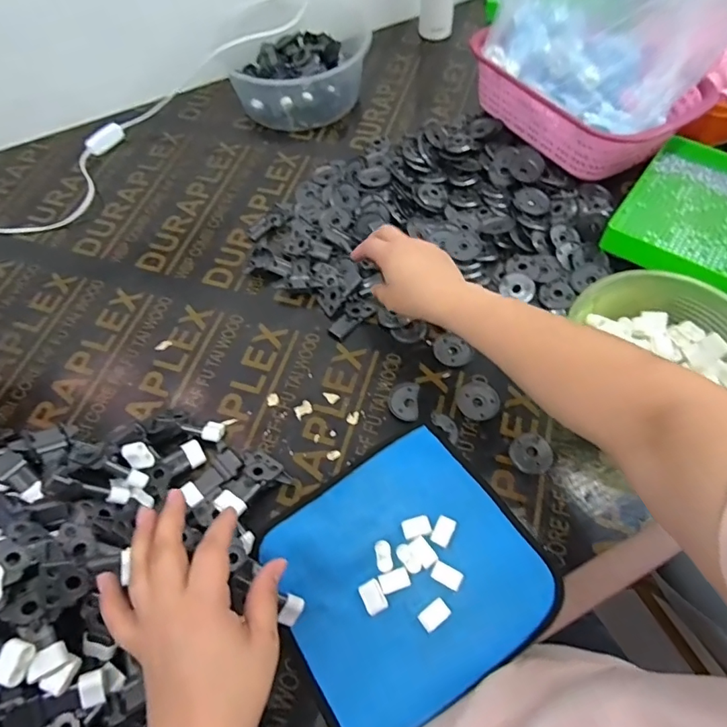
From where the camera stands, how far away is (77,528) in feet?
1.215

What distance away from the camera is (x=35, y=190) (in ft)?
2.293

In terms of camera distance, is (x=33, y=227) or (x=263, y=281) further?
(x=33, y=227)

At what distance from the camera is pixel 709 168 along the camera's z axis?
629 mm

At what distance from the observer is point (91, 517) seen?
389mm

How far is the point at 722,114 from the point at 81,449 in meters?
0.847

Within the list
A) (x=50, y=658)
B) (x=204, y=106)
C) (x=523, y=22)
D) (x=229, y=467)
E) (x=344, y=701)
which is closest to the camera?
(x=50, y=658)

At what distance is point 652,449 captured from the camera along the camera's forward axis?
0.314m

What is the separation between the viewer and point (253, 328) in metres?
0.569

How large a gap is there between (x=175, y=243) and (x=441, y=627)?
54.9cm

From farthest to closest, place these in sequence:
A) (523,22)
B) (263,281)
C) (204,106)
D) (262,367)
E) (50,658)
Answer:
(204,106) → (523,22) → (263,281) → (262,367) → (50,658)

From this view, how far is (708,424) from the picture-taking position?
0.299 m

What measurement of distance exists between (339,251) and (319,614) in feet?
1.315

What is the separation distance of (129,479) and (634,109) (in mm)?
705

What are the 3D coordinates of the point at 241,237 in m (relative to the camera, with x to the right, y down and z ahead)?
(-0.163, -0.168, 0.638)

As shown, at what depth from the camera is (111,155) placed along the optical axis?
2.401 feet

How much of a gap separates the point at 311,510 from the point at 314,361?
0.171m

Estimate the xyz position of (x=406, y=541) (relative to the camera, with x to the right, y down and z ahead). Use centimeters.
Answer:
(3.9, 16.2, 43.3)

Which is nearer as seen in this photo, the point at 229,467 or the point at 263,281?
the point at 229,467

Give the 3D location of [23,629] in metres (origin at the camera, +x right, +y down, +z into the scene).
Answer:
(-0.241, 0.189, 0.338)

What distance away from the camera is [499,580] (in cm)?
41.2

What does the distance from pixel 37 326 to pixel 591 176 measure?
728mm

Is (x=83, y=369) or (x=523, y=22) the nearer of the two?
(x=83, y=369)
